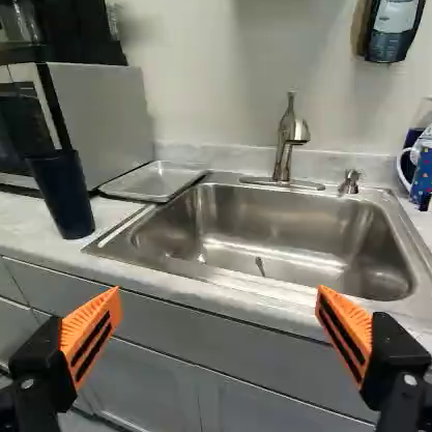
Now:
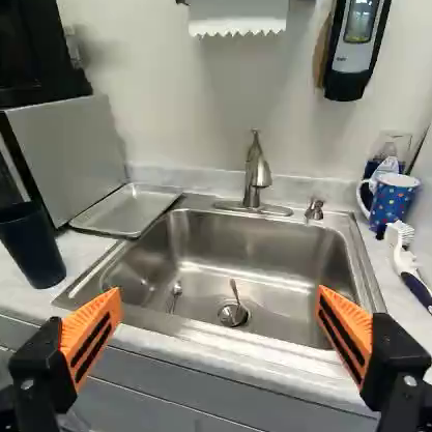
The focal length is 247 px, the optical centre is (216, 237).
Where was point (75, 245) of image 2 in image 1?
[103, 208]
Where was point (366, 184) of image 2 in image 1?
[407, 154]
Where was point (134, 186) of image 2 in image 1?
[160, 164]
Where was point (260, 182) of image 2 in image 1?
[298, 136]
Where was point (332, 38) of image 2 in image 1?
out of view
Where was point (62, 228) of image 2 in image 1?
[92, 193]
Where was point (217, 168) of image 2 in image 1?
[245, 145]
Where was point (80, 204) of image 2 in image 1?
[110, 172]
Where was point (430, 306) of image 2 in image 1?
out of view
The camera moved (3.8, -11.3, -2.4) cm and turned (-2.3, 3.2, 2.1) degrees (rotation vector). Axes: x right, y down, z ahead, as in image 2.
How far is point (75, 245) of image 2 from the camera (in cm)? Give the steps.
Same point in image 1: (103, 208)
Lens distortion: small
With the camera's turn undone = (103, 208) rotated by (2.3, -3.2, -2.1) degrees = (84, 202)
Shift in y = 202 − 245 = -43 px
Pixels from centre = 202 − 237 = -35 px
Depth = (focal length × move down − pixels from centre × move ahead) / shift = (247 × (-11.3) − (-35) × (-2.4)) / (-43) = (-2791.1 − 84) / (-43) = -2875.1 / (-43) = 66.9 cm
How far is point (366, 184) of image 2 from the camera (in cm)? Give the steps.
Same point in image 1: (407, 154)
Lens distortion: small
With the camera's turn undone = (407, 154) rotated by (2.3, -3.2, -2.1) degrees = (385, 140)
Shift in y = 140 − 184 = -44 px
Pixels from centre = 140 − 237 = -97 px
Depth = (focal length × move down − pixels from centre × move ahead) / shift = (247 × (-11.3) − (-97) × (-2.4)) / (-44) = (-2791.1 − 232.8) / (-44) = -3023.9 / (-44) = 68.7 cm
